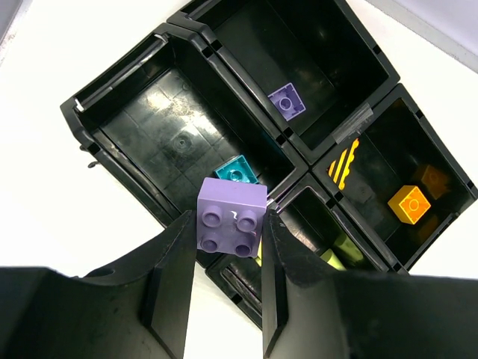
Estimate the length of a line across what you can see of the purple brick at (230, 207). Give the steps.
Physical size ≈ 3.4 cm
Endpoints: (225, 253), (234, 181)
Size in pixels = √((234 − 225)² + (253 − 181)²) = 73 px
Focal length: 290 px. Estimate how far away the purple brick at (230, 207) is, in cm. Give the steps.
Depth = focal length × physical size ÷ size in pixels = 290 × 3.4 ÷ 73 = 13.5 cm
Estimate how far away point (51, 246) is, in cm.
27.7
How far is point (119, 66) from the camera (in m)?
0.25
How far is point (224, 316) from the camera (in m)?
0.31
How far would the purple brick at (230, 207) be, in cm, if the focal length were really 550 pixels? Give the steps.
Depth = focal length × physical size ÷ size in pixels = 550 × 3.4 ÷ 73 = 25.6 cm
